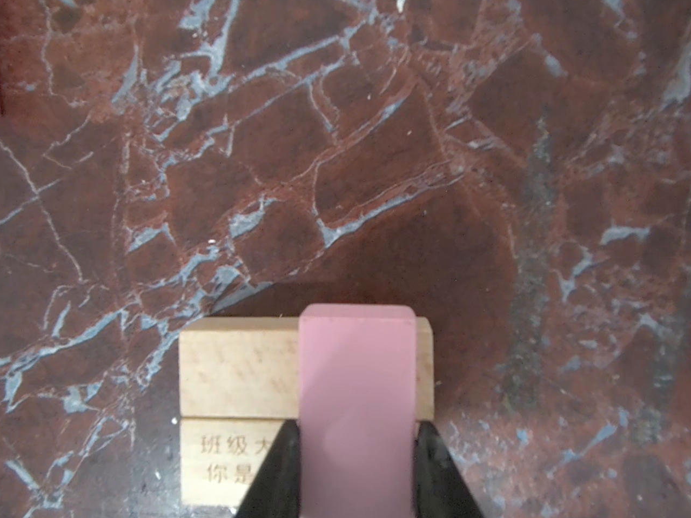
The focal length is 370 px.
- gripper advance to level with the pink block at (357, 341): 0.3 inches.
- vertical aim offset for the pink block at (357, 341), gripper frame: 0.9 inches up.
